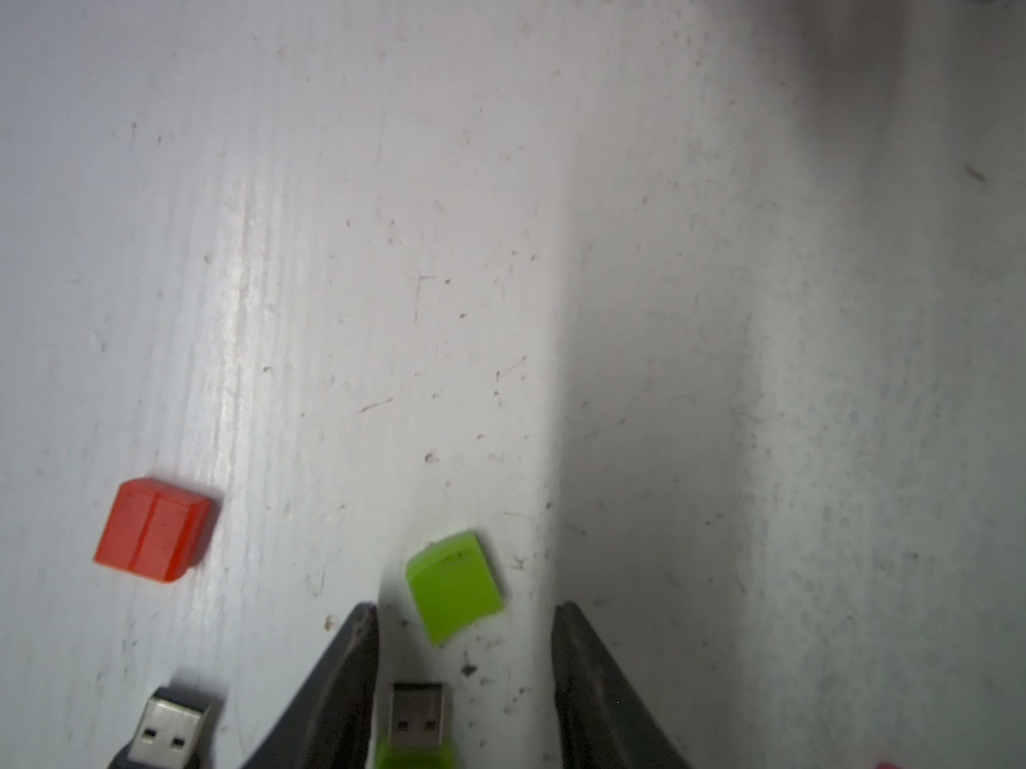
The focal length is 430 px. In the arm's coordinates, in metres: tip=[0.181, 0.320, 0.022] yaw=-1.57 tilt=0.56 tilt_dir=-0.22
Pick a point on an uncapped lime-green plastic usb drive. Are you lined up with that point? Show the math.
Uncapped lime-green plastic usb drive: at (419, 722)
Going straight down, the gripper lands at: (466, 620)
Gap right in the image ~ -0.010 m
Gap up in the image ~ -0.021 m
Image right, in the arm's axes = (cos(yaw), sin(yaw)) = (cos(-1.57), sin(-1.57)) = (0.001, -1.000)
Image up, in the arm's axes = (-sin(yaw), cos(yaw)) = (1.000, 0.001)
Move = gap right * image right + gap up * image up = -0.010 * (0.001, -1.000) + (-0.021) * (1.000, 0.001) = (-0.021, 0.010) m
Goal = tip + move = (0.181, 0.320) + (-0.021, 0.010) = (0.160, 0.330) m
Length of the move = sqrt((-0.021)**2 + 0.010**2) = 0.023 m
Lined up (within 0.02 m)? 0.023 >= 0.02, so no
